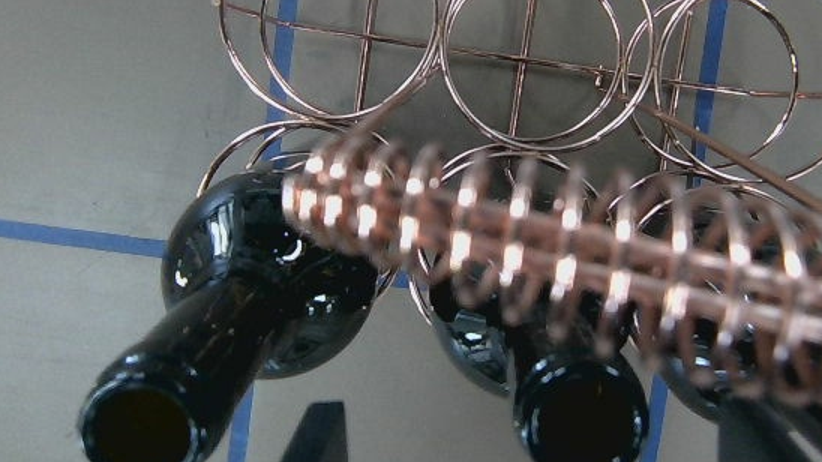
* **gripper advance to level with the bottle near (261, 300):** 3.0cm
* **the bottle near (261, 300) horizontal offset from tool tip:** left: 7.1cm
